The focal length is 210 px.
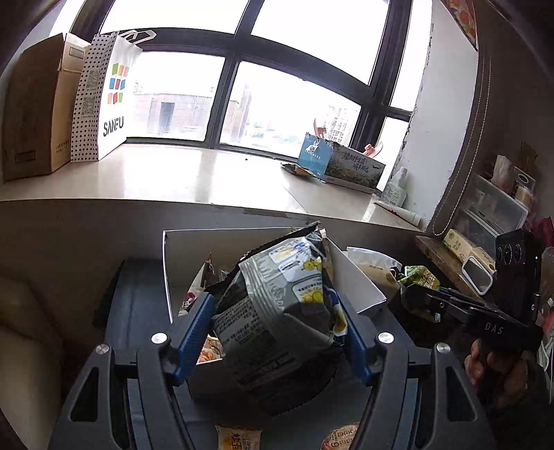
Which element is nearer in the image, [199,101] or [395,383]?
[395,383]

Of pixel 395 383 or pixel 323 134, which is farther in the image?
pixel 323 134

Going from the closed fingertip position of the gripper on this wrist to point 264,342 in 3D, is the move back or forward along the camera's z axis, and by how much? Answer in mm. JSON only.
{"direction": "back", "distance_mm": 48}

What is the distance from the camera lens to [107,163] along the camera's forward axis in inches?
16.72

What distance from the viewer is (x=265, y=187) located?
0.520 meters

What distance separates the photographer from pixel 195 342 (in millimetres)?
81

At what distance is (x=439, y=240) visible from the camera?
0.671m

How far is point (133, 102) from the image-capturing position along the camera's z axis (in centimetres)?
58.6

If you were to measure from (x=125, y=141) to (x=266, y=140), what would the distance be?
625 mm

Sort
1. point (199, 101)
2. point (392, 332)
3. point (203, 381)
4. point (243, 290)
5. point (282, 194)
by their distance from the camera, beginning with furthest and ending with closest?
point (199, 101), point (282, 194), point (392, 332), point (203, 381), point (243, 290)

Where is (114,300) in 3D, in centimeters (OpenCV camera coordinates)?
(-26.8, 10.3, 27.6)

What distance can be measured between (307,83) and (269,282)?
1000 millimetres

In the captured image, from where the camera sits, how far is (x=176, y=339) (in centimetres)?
7.3

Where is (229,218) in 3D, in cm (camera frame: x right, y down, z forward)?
(-8.2, -3.9, 39.3)

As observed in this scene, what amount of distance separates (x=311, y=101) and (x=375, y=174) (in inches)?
17.54

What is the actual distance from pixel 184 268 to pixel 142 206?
134 millimetres

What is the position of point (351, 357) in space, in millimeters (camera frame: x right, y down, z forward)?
(33, 50, 77)

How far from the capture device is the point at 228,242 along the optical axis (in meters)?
0.342

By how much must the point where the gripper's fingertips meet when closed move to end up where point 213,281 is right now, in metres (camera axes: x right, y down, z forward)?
(-0.077, 0.020, 0.134)

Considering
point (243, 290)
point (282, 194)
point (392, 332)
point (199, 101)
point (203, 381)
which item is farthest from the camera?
point (199, 101)

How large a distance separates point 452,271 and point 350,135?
0.837 m

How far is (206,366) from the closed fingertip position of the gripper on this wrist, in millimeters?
93

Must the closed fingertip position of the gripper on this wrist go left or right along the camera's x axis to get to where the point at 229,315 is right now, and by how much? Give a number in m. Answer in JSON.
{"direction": "left", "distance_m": 0.021}

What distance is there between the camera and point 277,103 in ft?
2.617

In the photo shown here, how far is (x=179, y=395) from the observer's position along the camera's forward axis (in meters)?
0.197

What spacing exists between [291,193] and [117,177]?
0.433 metres

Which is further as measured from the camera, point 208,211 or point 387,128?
point 387,128
